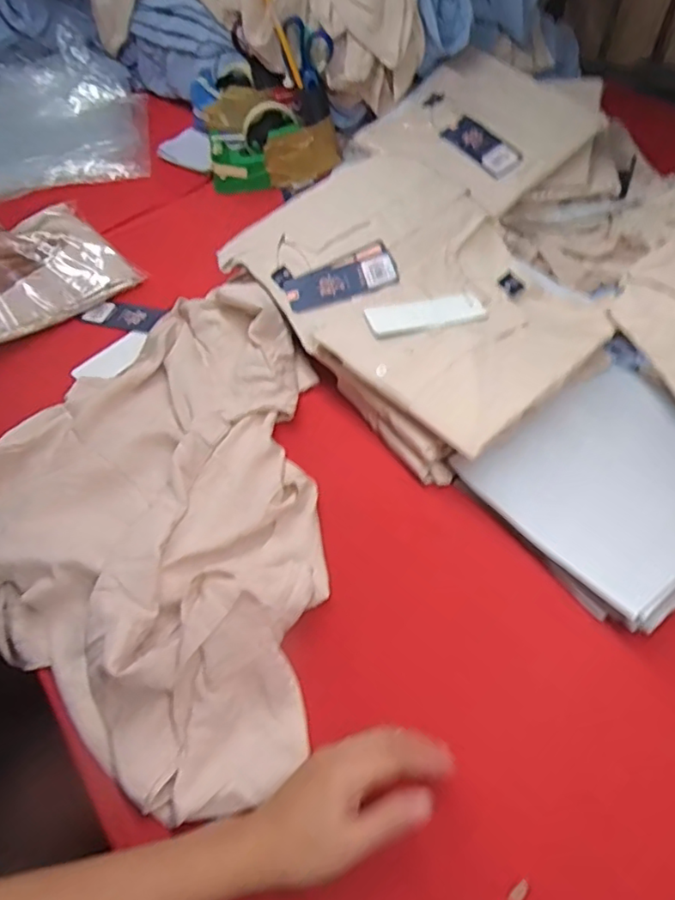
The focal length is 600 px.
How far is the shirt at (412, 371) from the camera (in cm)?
65.3
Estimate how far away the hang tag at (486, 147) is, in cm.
75.4
